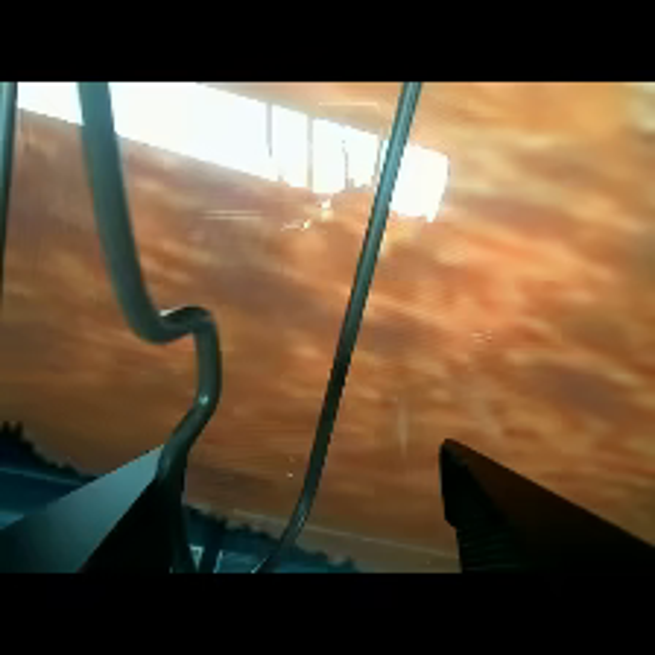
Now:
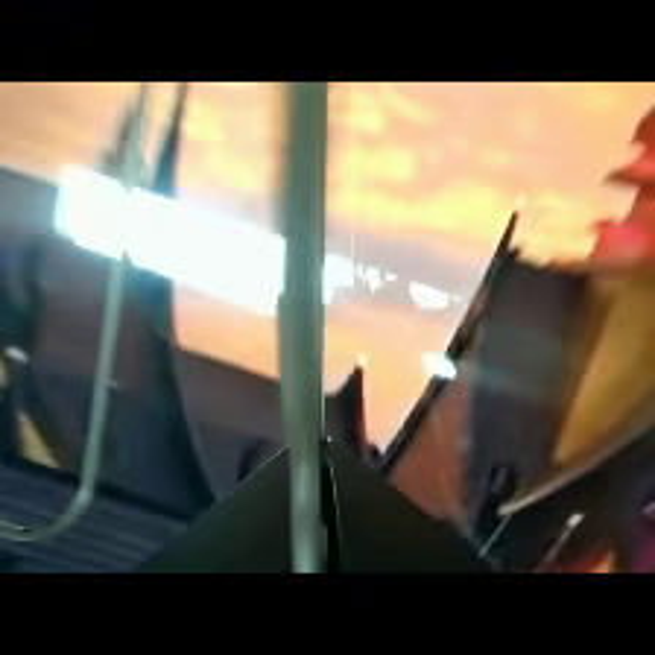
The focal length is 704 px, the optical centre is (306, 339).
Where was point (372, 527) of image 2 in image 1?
on the gripper
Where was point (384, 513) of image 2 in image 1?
on the gripper
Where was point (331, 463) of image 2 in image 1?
on the gripper
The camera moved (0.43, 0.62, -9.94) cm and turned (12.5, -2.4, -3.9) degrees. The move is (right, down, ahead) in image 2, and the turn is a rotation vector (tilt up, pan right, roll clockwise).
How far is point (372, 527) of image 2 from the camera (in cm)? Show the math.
Same point in image 1: it moves with the camera, so can't triangulate
Depth by eye ≈ 11.9 cm
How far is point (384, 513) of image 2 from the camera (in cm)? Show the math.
Same point in image 1: it moves with the camera, so can't triangulate
Depth by eye ≈ 12.3 cm
